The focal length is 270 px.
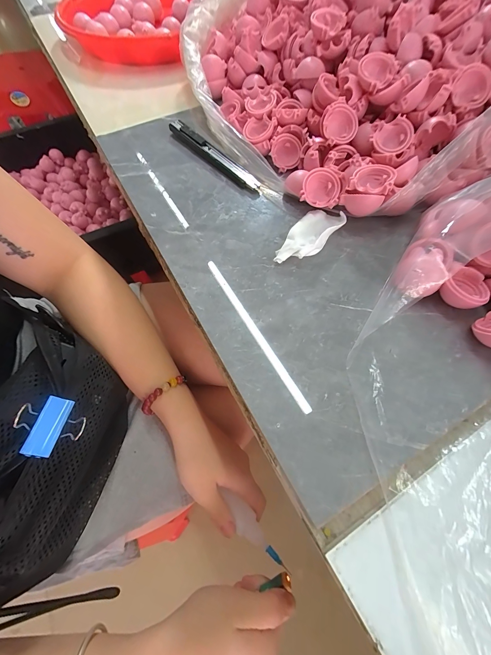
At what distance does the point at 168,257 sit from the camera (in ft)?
0.705

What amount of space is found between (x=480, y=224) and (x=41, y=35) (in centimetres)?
61.7

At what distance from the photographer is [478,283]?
0.602ft

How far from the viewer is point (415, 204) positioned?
21.9 centimetres

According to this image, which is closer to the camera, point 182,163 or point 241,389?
point 241,389

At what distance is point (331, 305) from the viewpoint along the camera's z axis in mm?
193

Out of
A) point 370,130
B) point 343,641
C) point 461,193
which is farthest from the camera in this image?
point 343,641

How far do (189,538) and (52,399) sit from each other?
0.759 meters

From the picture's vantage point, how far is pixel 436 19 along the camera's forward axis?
0.249 metres

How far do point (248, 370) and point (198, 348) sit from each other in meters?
0.135

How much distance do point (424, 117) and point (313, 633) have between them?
3.341 ft

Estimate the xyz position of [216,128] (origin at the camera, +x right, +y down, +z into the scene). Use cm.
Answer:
(-3.0, -20.4, 27.6)

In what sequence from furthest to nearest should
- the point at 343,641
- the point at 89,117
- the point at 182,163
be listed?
1. the point at 343,641
2. the point at 89,117
3. the point at 182,163

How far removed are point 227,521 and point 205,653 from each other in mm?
82

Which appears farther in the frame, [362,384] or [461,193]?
[461,193]

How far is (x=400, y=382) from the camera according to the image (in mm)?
167

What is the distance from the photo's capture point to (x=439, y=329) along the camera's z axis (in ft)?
0.596

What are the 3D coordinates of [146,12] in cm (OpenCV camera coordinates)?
(-13.7, -43.6, 37.4)

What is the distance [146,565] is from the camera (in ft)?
2.266

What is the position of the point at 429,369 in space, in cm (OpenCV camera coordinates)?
(11.5, 2.7, 16.9)

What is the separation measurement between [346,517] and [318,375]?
2.98 inches

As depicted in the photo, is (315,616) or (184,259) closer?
(184,259)

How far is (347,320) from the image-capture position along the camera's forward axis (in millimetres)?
188
